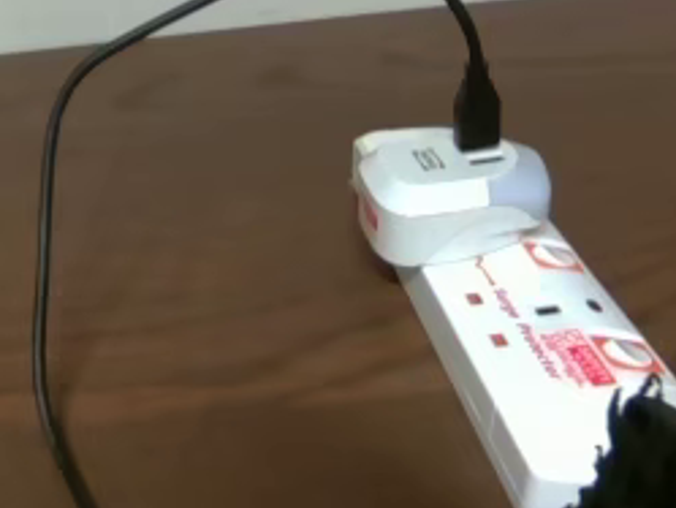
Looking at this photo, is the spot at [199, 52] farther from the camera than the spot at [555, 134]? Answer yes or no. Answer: yes
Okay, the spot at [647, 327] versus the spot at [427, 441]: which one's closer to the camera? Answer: the spot at [427, 441]
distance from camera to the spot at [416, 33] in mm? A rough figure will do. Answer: roughly 591mm
